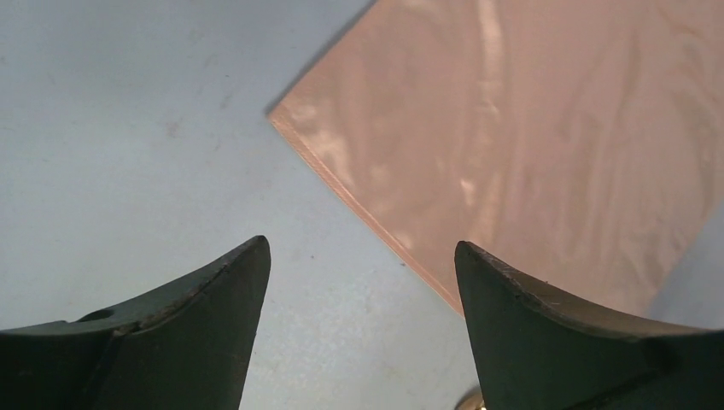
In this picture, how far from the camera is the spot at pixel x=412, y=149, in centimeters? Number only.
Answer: 25.4
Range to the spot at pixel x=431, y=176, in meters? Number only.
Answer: 0.266
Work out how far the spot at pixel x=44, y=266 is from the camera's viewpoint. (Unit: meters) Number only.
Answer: 0.177
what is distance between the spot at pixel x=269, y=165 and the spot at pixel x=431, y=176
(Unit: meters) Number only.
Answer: 0.117
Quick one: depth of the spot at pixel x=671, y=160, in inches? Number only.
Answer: 16.0
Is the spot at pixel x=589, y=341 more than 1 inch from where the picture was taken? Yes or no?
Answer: Yes
